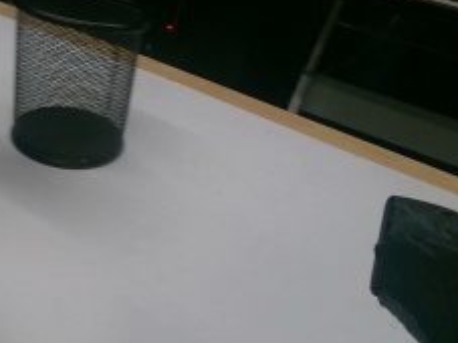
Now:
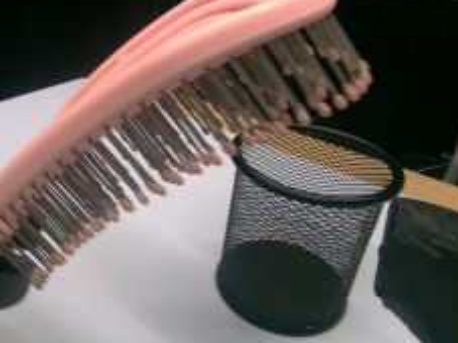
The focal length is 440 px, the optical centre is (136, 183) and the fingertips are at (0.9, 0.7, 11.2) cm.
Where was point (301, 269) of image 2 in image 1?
[84, 124]
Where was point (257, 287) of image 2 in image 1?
[47, 138]
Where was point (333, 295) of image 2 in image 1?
[108, 134]
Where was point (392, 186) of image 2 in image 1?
[142, 22]
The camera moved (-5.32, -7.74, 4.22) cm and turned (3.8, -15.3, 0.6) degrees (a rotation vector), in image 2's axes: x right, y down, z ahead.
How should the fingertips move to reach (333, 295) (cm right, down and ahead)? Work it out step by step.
Same point in image 1: (108, 134)
Lens distortion: small
Without the rotation = (108, 134) rotated by (-3.8, 15.3, -0.6) degrees = (226, 163)
Parallax in y = 163 - 295 = -132 px
Pixels from centre = 163 - 183 = -20 px
Depth = (focal length * move down - pixels from centre * move ahead) / parallax = (440 * (-7.74) - (-20) * 4.22) / (-132) = (-3405.6 - (-84.4)) / (-132) = -3321.2 / (-132) = 25.2 cm
Right of the camera = (x - centre x) * depth / focal length = (333 - 136) * 25.2 / 440 = 11.3 cm
Down from the camera = (y - centre y) * depth / focal length = (295 - 183) * 25.2 / 440 = 6.4 cm
Offset = (right, down, depth) - fingertips = (11.3, 6.4, 25.2) - (0.9, 0.7, 11.2) = (10.4, 5.7, 14.0) cm
Would the fingertips close on that exact spot? no
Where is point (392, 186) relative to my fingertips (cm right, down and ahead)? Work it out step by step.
Same point in image 1: (142, 22)
Lens distortion: small
Without the rotation = (142, 22) rotated by (-3.8, 15.3, -0.6) degrees = (260, 48)
Parallax in y = 48 - 186 = -138 px
Pixels from centre = 48 - 183 = -135 px
Depth = (focal length * move down - pixels from centre * move ahead) / parallax = (440 * (-7.74) - (-135) * 4.22) / (-138) = (-3405.6 - (-569.7)) / (-138) = -2835.9 / (-138) = 20.6 cm
Right of the camera = (x - centre x) * depth / focal length = (392 - 136) * 20.6 / 440 = 12.0 cm
Down from the camera = (y - centre y) * depth / focal length = (186 - 183) * 20.6 / 440 = 0.1 cm
Offset = (right, down, depth) - fingertips = (12.0, 0.1, 20.6) - (0.9, 0.7, 11.2) = (11.1, -0.6, 9.4) cm
Would the fingertips close on that exact spot? no
